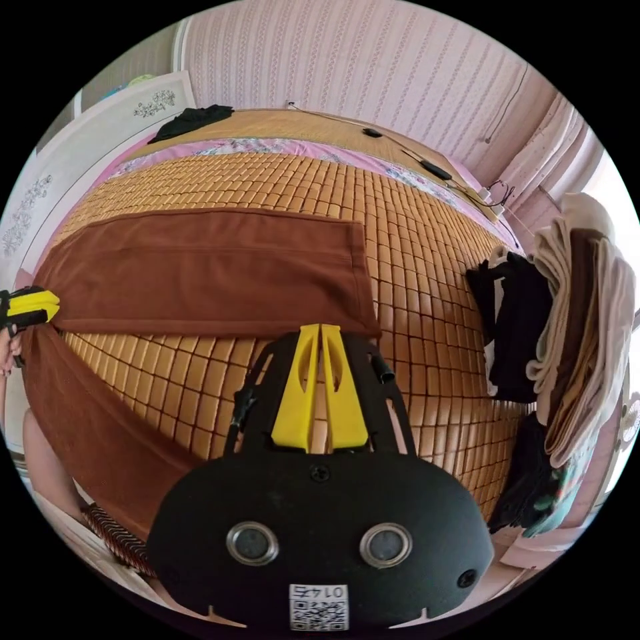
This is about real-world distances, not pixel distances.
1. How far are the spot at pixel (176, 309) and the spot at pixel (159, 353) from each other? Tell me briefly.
Close to 6.2 cm.
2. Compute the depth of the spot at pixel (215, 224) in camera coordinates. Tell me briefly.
About 25.6 cm from the camera.
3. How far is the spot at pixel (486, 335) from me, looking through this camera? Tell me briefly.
Maybe 26.8 cm.
